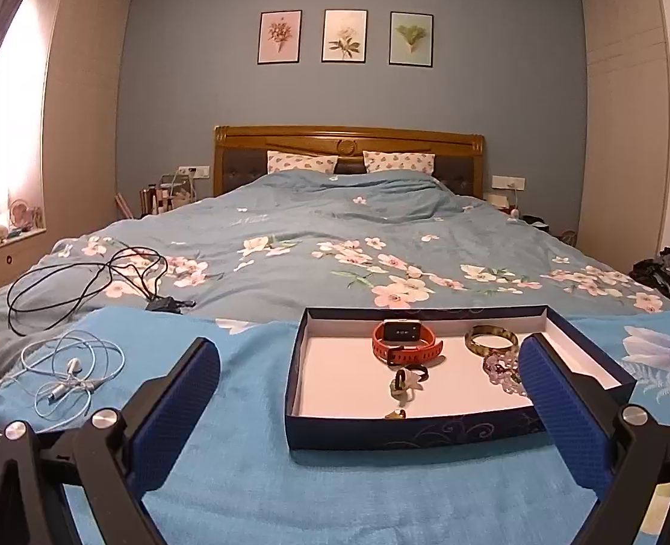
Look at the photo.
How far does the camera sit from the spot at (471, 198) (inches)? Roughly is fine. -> Approx. 80 in
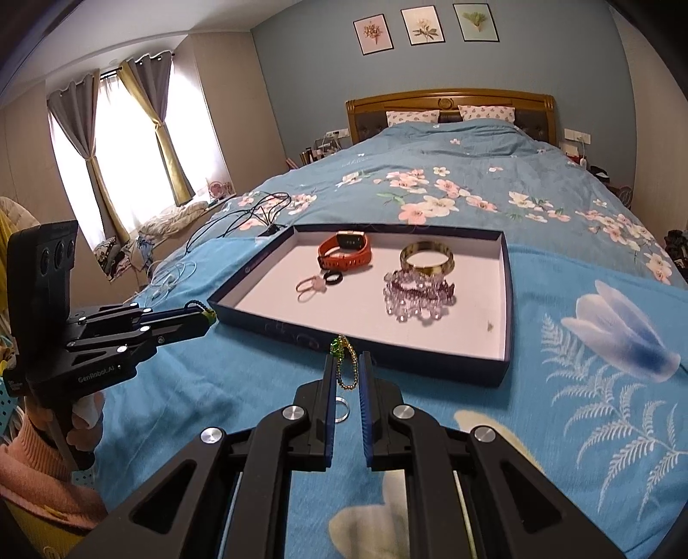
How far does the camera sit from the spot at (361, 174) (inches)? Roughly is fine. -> Approx. 35 in
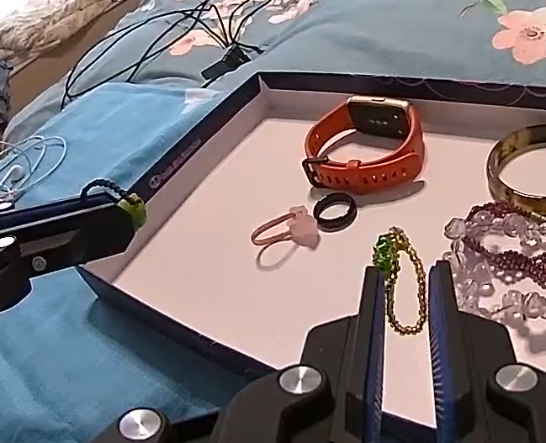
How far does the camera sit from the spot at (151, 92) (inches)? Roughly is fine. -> Approx. 19 in
